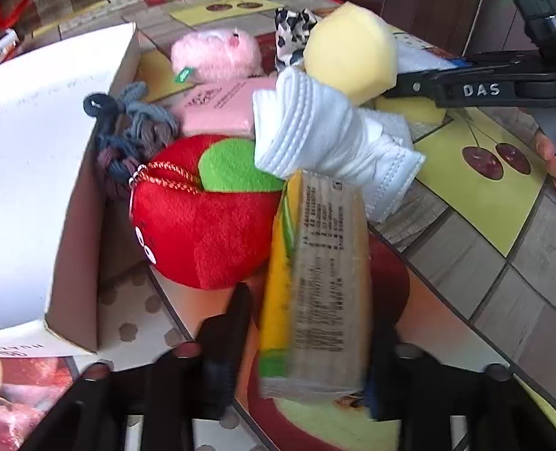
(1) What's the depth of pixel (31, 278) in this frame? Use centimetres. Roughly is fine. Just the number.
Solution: 13
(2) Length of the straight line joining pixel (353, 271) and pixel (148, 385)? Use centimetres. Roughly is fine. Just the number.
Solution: 6
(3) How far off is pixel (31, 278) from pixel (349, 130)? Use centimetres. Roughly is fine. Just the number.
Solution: 17
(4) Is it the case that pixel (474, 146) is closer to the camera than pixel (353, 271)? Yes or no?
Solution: no
